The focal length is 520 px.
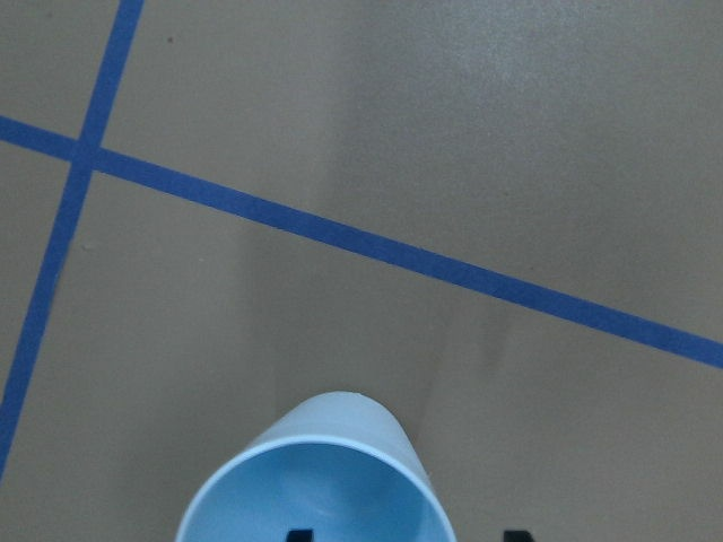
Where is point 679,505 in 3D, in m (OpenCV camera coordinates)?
(0.131, 0.097, 0.213)

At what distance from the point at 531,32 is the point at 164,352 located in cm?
20.0

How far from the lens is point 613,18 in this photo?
20.7cm

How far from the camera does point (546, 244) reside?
0.694 feet

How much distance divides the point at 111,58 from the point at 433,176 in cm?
14.2

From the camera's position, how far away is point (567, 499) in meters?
0.21

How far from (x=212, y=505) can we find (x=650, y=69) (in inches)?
8.86

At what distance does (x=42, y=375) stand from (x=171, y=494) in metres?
0.07

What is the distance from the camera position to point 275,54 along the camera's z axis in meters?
0.21

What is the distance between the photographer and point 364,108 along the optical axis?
8.37 inches

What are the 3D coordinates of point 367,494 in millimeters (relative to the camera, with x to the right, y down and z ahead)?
(2, 93, 216)

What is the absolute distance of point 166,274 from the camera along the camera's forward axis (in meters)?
0.22

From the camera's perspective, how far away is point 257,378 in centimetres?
21.9

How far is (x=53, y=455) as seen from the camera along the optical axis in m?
0.22

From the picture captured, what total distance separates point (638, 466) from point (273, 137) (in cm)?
20.2

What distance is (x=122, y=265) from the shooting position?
220 mm

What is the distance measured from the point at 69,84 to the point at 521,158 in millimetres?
190

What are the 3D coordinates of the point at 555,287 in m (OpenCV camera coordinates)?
(0.079, 0.007, 0.212)
